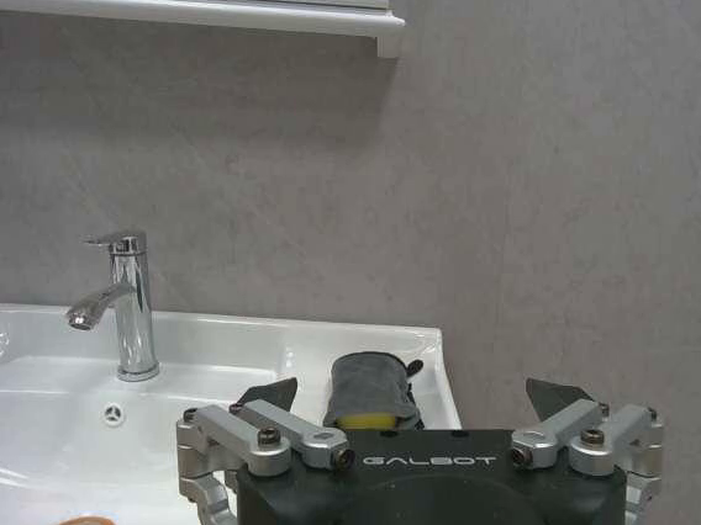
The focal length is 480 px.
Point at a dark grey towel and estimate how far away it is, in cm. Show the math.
Position in the image: (369, 387)
Endpoints: (330, 391), (410, 390)
Span in pixels = sqrt((410 - 330)**2 + (391 - 390)**2) = 80 px
Real span ~ 9.3 cm
Depth = focal length * real span / span in pixels = 480 * 9.3 / 80 = 55.8 cm
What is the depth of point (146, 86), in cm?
63.7
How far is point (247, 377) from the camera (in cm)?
65.8
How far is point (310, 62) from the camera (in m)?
0.635
